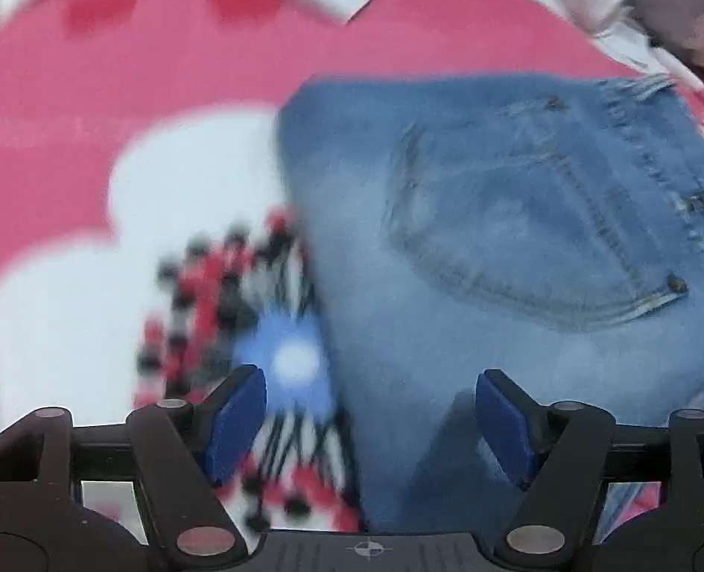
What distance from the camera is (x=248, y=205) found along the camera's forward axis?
23.4 centimetres

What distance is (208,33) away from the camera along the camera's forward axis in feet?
0.93

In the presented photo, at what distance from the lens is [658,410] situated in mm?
183

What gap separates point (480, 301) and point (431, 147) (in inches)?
2.75

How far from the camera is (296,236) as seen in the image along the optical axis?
0.762ft

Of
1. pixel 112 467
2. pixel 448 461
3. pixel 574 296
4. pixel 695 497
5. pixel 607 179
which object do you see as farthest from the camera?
pixel 607 179

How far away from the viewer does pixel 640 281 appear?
21.1 centimetres

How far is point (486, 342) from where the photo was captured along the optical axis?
0.18 meters

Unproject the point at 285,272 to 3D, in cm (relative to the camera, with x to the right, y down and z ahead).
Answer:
(-2.7, -0.5, 22.3)

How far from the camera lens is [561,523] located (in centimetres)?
6.5

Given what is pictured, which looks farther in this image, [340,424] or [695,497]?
[340,424]

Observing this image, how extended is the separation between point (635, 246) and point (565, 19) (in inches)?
11.59

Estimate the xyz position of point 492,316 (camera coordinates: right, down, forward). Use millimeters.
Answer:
(48, 11, 187)

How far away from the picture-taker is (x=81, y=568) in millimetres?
54

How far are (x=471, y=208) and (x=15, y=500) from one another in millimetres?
180

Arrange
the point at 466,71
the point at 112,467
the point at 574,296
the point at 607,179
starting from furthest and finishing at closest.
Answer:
1. the point at 466,71
2. the point at 607,179
3. the point at 574,296
4. the point at 112,467

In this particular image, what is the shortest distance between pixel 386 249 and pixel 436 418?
62mm

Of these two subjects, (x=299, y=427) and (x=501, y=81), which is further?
(x=501, y=81)

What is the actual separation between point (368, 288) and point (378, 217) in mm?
28

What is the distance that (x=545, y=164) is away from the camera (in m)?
0.23

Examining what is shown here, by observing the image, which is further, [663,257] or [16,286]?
[663,257]

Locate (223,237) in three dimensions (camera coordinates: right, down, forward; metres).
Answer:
(-0.053, -0.020, 0.224)

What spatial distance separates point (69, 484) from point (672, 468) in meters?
0.09
